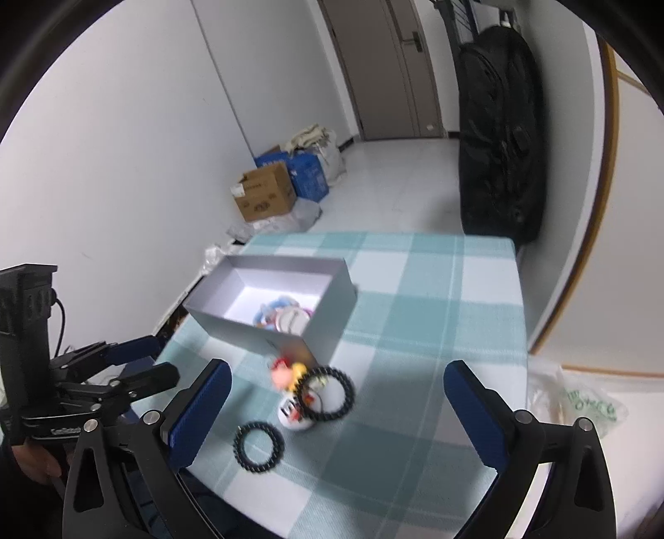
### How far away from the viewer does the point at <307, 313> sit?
Roughly 28.1cm.

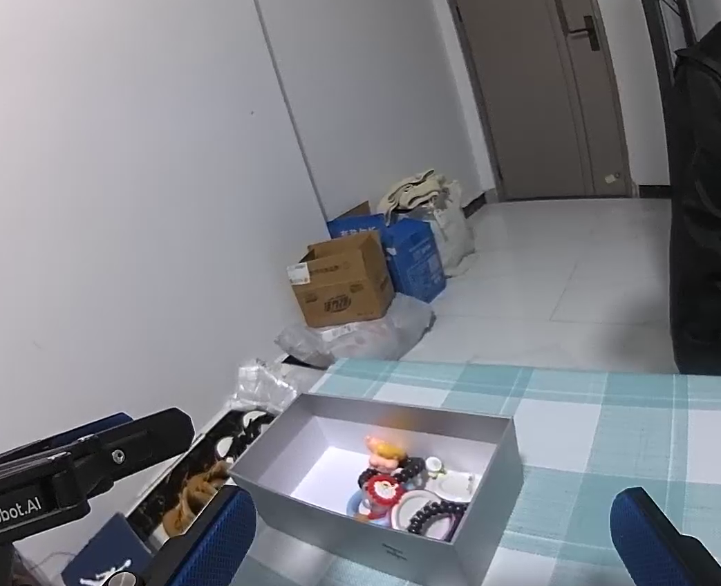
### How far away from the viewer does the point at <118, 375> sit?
Roughly 95.6cm.

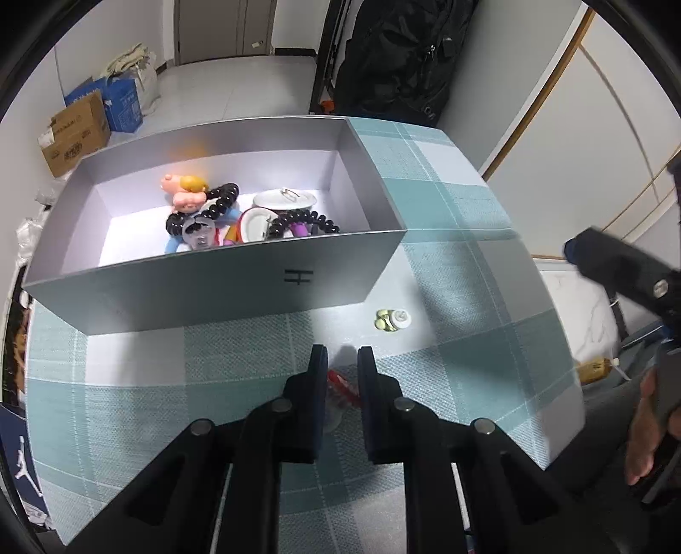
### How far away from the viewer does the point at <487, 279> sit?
Roughly 17.9cm.

